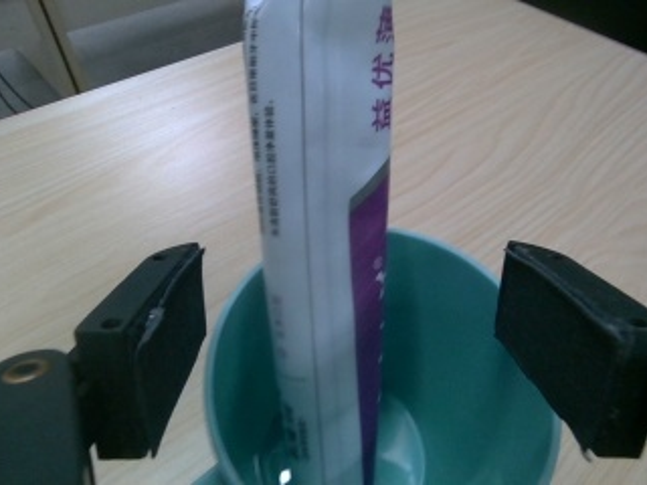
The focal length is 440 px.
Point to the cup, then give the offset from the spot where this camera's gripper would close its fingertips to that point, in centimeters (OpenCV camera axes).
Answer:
[447, 403], offset (3.8, 4.9, 4.2)

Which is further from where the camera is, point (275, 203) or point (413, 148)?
point (413, 148)

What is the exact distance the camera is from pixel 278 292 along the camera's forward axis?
11.3 centimetres

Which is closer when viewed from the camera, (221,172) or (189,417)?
(189,417)

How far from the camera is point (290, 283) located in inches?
4.35

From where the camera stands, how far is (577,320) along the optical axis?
7.6 centimetres

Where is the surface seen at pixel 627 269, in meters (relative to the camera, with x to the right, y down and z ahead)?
(0.181, 0.016, 0.266)

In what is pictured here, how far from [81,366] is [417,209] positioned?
24.4cm

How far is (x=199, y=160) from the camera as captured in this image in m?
0.301

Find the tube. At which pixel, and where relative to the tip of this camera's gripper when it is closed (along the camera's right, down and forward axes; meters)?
(326,221), offset (-0.005, -0.013, -0.009)

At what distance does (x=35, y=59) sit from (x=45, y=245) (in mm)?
1467

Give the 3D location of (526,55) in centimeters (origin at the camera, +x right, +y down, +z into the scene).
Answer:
(19.6, -18.1, 42.8)

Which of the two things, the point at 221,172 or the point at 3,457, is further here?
the point at 221,172

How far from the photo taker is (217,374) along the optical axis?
0.091 meters

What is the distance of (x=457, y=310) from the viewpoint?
141mm

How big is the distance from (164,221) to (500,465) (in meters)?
0.217

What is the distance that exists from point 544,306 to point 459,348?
65 millimetres

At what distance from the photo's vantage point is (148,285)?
78mm

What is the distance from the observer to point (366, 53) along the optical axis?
0.093 m
